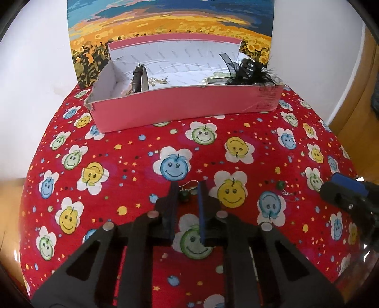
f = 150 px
Distance from camera: which is greater, the pink box located at (189, 107) or the green bead earring located at (184, 195)?
Answer: The pink box.
From the camera's point of view, how much farther is the red smiley cloth located at (132, 180) than the spot at (171, 231)?
Answer: 61 millimeters.
Guess how far the spot at (157, 206) is from the lens.
Answer: 85 millimeters.
the spot at (228, 160) further from lens than the spot at (67, 129)
Return a boolean.
Answer: False
Compute the depth of the spot at (291, 170) in camera coordinates.
Answer: 139 millimeters.
